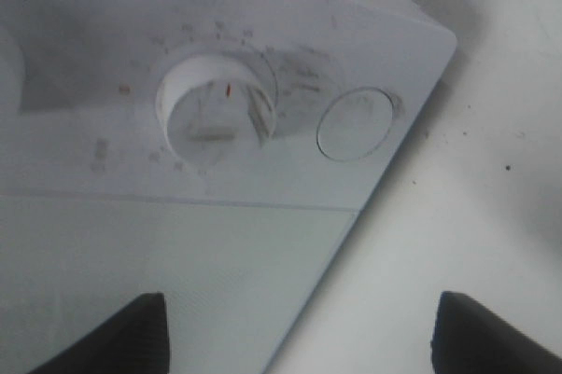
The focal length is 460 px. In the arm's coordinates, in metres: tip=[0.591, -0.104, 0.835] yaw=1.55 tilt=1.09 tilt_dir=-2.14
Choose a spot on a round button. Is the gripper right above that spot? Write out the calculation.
Round button: pixel (355, 123)
Spot straight below the gripper: (524, 308)
Error right in the image: about -0.042 m
Error up in the image: about 0.074 m
Image right, in the arm's axes = (cos(yaw), sin(yaw)) = (cos(1.55), sin(1.55)) = (0.021, 1.000)
Image up, in the arm's axes = (-sin(yaw), cos(yaw)) = (-1.000, 0.021)
Move = error right * image right + error up * image up = -0.042 * (0.021, 1.000) + 0.074 * (-1.000, 0.021) = (-0.075, -0.040) m
Goal = tip + move = (0.591, -0.104) + (-0.075, -0.040) = (0.516, -0.144) m
Distance to move = sqrt((-0.075)^2 + (-0.040)^2) = 0.085 m
Lined up (within 0.02 m)? 0.085 >= 0.02, so no
